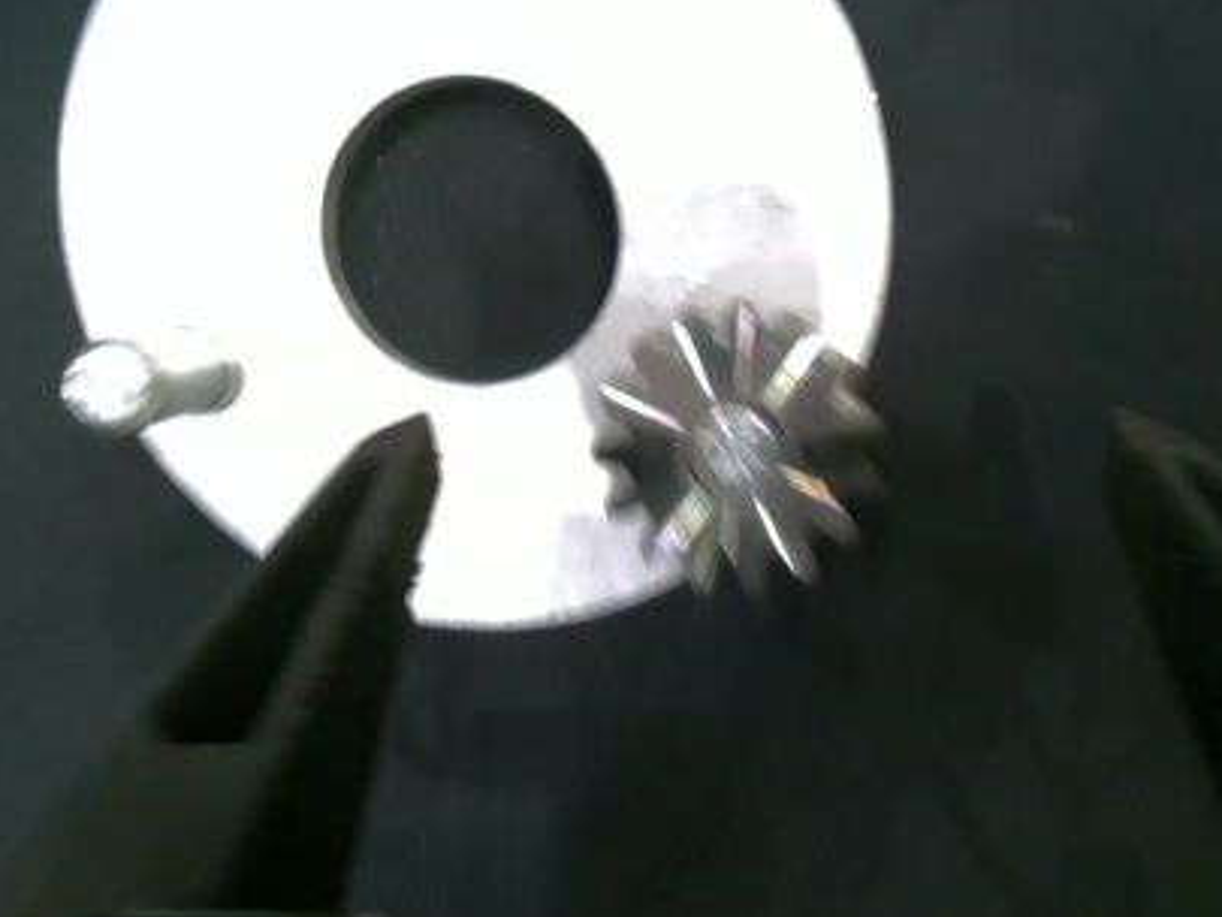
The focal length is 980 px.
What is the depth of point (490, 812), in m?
0.196
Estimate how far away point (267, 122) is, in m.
0.161
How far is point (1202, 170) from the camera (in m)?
0.164
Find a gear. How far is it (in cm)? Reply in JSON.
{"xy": [743, 429], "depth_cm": 14.6}
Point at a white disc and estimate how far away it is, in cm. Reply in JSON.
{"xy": [677, 37], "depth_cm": 15.6}
